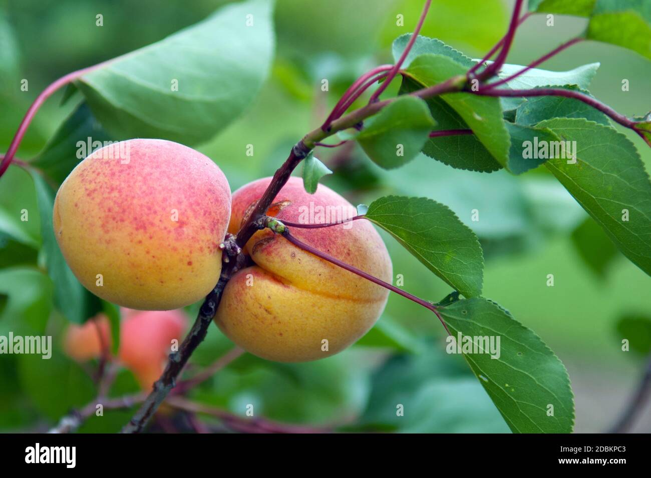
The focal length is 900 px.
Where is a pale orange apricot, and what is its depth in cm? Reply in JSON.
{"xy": [88, 339], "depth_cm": 45.5}
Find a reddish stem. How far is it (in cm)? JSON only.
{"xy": [564, 95], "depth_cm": 25.7}
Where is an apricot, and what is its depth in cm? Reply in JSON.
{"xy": [302, 279], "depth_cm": 28.4}
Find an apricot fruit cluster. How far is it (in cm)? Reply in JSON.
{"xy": [133, 340], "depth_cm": 44.5}
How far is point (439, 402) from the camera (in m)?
0.414
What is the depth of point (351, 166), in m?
0.491
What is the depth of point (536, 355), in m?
0.282
